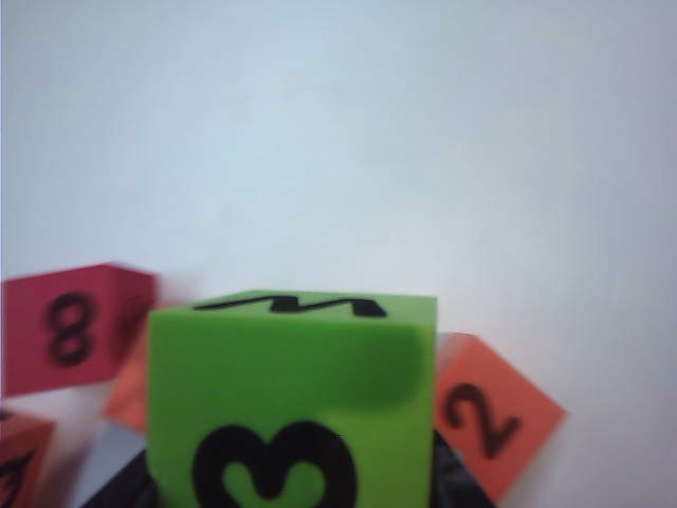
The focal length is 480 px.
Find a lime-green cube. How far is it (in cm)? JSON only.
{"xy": [292, 396], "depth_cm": 8.0}
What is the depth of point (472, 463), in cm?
19.7
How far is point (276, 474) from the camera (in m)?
0.081
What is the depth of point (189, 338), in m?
0.083
